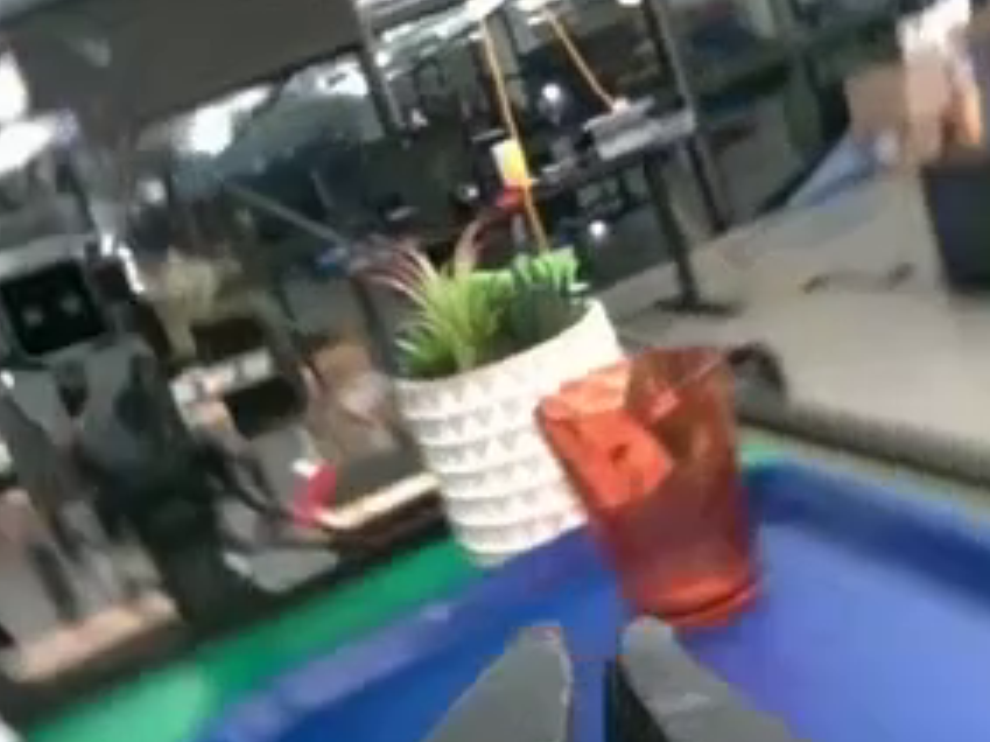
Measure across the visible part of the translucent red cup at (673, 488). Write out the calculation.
Real size ~ 8.0 cm
Endpoints: (591, 530), (735, 458)
Size in pixels = sqrt((735 - 591)**2 + (530 - 458)**2) = 161 px
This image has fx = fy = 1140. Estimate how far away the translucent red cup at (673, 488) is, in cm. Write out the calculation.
Distance from the camera = focal length * real size / size in pixels = 1140 * 8.0 / 161 = 56.6 cm
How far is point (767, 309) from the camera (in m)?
4.392
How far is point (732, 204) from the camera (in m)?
5.191
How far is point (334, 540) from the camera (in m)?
0.795
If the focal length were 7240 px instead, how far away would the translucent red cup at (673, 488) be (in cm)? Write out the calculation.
Distance from the camera = focal length * real size / size in pixels = 7240 * 8.0 / 161 = 359.8 cm
